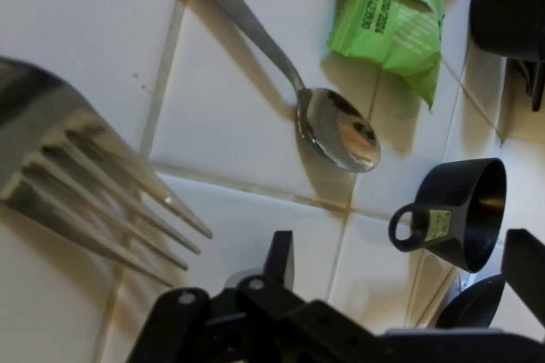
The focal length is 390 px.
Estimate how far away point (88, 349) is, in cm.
11.1
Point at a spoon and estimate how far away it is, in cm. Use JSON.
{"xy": [340, 131], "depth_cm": 16.4}
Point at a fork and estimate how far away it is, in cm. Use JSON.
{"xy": [62, 170], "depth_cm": 9.3}
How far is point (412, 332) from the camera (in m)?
0.099
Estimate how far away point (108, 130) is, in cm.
10.0
